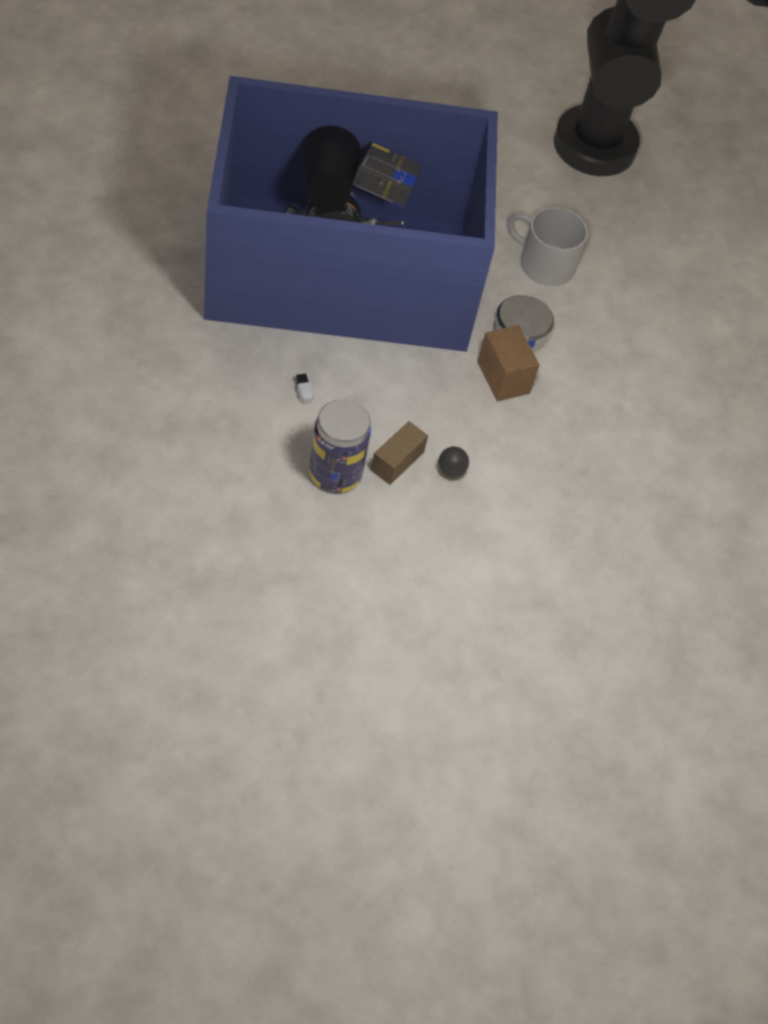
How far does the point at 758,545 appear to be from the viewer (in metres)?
1.991

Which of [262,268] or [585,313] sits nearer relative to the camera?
[262,268]

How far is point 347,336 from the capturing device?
209.8 cm

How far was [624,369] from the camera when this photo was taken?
2.129 metres

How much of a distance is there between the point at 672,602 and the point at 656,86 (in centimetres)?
80.3

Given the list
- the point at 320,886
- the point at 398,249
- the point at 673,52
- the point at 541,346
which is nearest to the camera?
the point at 320,886

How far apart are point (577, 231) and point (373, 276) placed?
37.9cm

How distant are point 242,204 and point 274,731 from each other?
859 mm

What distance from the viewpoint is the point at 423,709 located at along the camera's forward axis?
70.88 inches

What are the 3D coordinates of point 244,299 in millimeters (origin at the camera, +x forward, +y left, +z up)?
(2043, 195, 297)

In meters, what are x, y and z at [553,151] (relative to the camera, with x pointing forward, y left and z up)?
(2.355, -0.273, 0.580)

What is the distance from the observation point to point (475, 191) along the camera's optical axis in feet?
6.935

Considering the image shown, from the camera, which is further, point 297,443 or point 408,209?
point 408,209

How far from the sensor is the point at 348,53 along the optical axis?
242.1cm

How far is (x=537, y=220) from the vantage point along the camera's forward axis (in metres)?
2.181

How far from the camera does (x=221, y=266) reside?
1.988 metres

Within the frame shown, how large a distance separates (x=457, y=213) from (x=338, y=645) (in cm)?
75.2

